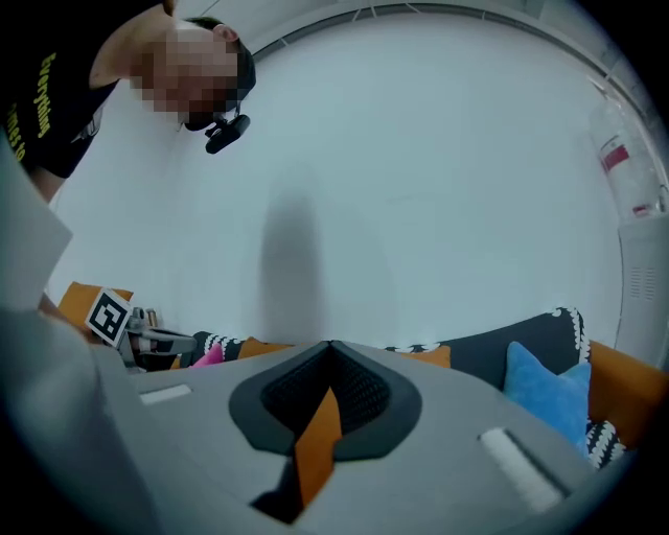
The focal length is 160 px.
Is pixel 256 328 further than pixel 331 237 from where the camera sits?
Yes

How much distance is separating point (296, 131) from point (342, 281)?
0.576 meters

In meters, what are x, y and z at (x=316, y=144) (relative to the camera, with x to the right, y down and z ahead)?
(-0.063, -0.402, 0.450)

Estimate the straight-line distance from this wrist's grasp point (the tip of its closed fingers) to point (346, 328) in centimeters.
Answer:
33.2

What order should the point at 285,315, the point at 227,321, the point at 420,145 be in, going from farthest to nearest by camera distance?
the point at 227,321
the point at 285,315
the point at 420,145

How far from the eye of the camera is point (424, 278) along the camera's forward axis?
34.8cm

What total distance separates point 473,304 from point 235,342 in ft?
2.584

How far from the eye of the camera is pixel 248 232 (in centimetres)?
54.4

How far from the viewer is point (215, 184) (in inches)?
25.15

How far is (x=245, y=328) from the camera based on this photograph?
55.3 cm

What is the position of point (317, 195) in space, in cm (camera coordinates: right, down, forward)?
(-5.3, -20.6, 44.6)

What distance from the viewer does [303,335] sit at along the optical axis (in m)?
0.459

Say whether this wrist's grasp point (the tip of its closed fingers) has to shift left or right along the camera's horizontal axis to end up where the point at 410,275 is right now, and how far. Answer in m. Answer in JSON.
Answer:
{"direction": "right", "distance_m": 0.189}

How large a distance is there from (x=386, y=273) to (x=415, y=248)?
3.71 inches

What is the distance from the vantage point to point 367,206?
0.396m

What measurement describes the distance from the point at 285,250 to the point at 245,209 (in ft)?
0.889

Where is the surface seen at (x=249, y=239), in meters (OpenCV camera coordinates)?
(-0.319, -0.095, 0.542)

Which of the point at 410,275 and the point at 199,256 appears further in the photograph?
the point at 199,256

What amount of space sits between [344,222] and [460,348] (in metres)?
0.428

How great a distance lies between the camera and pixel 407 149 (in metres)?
0.356

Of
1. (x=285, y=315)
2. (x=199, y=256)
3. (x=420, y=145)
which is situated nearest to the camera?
(x=420, y=145)

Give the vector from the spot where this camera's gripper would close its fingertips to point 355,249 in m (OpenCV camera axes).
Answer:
(0.062, -0.095, 0.300)

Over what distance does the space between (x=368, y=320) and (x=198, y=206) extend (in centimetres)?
102.9

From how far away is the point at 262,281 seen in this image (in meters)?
0.518

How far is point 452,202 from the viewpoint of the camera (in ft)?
1.060

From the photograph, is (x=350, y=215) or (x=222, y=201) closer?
(x=350, y=215)

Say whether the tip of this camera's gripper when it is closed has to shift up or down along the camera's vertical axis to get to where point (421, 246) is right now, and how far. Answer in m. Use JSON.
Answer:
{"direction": "up", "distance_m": 0.099}
